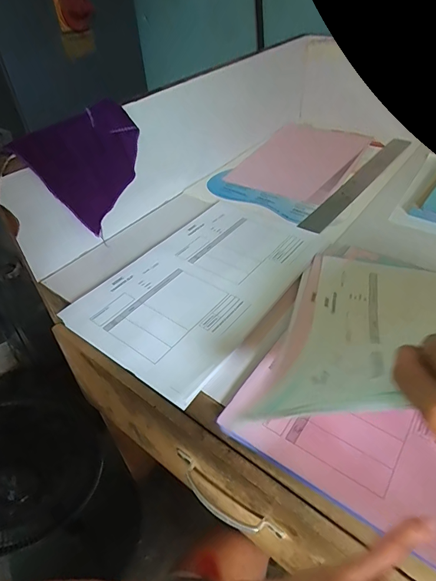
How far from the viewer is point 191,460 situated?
533 mm

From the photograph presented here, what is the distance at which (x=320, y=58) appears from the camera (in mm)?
947

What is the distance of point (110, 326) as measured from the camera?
0.48 metres

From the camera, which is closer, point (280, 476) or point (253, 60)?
point (280, 476)

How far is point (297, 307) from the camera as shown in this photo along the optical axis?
49.6 centimetres

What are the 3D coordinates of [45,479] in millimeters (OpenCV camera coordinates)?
(-315, 345, 689)

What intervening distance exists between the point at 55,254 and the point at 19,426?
314mm

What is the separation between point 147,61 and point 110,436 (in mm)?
1173

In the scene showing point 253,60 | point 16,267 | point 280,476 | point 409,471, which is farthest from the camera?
point 16,267

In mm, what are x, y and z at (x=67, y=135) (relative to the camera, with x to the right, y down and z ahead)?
(-208, -214, 522)

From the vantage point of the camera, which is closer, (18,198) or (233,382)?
(233,382)

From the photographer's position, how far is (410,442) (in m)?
0.36

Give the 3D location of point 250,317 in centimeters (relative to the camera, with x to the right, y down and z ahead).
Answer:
(4.3, 3.5, 49.2)

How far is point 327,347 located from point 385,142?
0.67m

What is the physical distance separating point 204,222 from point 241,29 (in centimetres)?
103.7

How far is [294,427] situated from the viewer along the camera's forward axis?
0.37 meters

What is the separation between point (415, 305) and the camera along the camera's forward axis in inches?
18.92

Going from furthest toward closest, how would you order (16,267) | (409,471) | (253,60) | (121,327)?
1. (16,267)
2. (253,60)
3. (121,327)
4. (409,471)

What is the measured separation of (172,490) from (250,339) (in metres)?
0.76

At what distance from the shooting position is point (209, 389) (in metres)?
0.42

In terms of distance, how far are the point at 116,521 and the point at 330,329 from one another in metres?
0.92

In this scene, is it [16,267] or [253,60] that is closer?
[253,60]

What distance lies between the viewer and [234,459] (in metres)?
0.46
